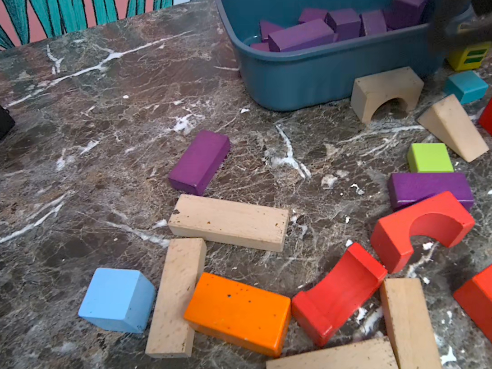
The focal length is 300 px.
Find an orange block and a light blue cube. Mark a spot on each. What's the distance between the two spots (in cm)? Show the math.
Orange block: at (245, 315), depth ≈ 17.8 cm
Light blue cube: at (121, 292), depth ≈ 18.6 cm
Difference across the image ≈ 7.7 cm
Depth difference = 18.6 - 17.8 = 0.8 cm
Straight-line distance = √(difference across the image² + depth difference²) = √(7.7² + 0.8²) = 7.7 cm
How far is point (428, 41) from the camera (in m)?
0.18
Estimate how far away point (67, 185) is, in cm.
27.1
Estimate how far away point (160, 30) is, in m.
0.41
